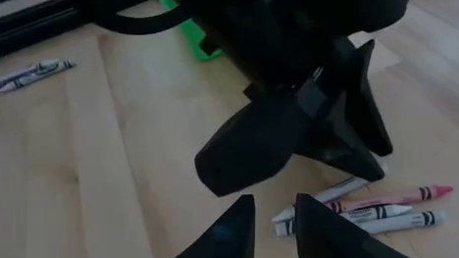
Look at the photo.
<question>Is it necessary for the white crayon at (x=424, y=219) to move right to become aligned with the motionless gripper? Yes or no?</question>
<answer>No.</answer>
<question>Name the horizontal side of the pinkish-red crayon at (x=431, y=192), as seen in the picture, where the gripper is.</question>
<answer>Left.</answer>
<question>If the gripper moves 0.05 m forward, will its fingertips overshoot the pinkish-red crayon at (x=431, y=192)? Yes or no?</question>
<answer>No.</answer>
